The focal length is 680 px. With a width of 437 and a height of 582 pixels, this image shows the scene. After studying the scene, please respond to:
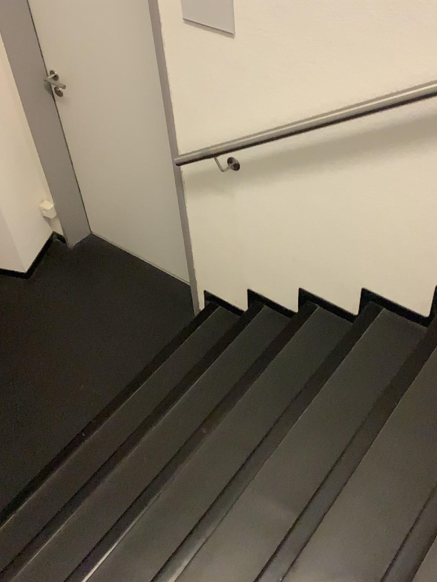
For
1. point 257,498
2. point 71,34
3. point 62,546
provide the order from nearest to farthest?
point 257,498
point 62,546
point 71,34

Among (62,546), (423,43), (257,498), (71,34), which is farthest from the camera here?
(71,34)

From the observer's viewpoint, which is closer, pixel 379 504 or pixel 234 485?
pixel 379 504

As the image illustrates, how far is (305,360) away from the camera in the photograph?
2520 millimetres

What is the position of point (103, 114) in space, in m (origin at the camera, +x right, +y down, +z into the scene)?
(-0.53, -0.81, 3.10)

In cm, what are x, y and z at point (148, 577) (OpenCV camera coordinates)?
(-19, 80, 197)

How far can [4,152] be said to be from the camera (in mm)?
3243

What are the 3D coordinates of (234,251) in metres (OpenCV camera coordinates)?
(0.07, -0.17, 2.87)

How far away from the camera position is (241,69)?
86.5 inches

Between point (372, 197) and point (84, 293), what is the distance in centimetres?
187

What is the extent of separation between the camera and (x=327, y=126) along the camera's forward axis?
211cm

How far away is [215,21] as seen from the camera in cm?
213

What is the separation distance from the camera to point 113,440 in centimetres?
273

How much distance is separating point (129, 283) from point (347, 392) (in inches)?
65.2

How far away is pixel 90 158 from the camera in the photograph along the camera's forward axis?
11.2 ft

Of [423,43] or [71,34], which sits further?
[71,34]

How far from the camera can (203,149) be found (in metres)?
2.57

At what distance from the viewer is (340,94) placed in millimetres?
2003

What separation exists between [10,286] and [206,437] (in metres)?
1.74

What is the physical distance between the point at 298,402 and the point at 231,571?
2.08 feet

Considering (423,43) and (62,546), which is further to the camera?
(62,546)

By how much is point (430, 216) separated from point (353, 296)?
1.85 feet

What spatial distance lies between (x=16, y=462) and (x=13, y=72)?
1726mm
